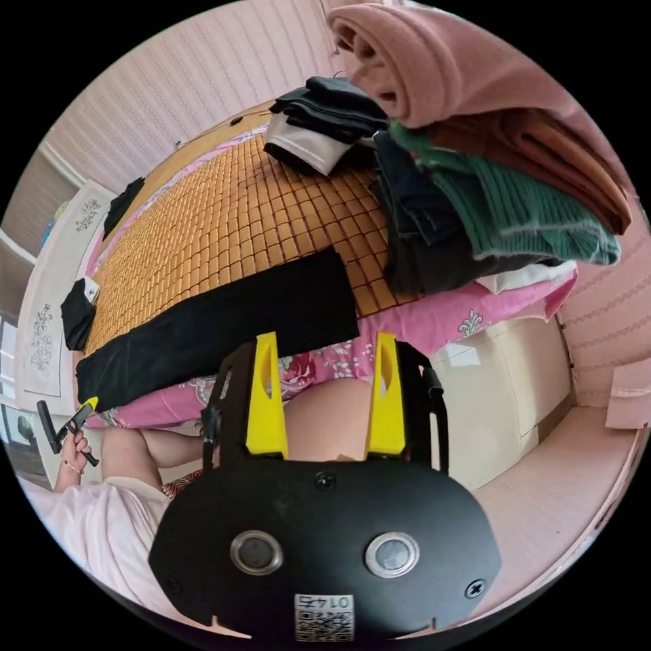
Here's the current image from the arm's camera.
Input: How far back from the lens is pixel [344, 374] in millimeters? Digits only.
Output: 235
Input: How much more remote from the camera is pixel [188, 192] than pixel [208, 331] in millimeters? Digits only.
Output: 160
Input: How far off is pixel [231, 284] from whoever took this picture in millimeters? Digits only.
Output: 256
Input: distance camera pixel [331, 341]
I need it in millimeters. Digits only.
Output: 222
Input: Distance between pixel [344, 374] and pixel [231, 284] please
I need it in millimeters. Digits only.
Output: 205
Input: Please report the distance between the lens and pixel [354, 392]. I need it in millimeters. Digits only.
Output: 215
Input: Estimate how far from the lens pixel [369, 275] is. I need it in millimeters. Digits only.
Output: 228
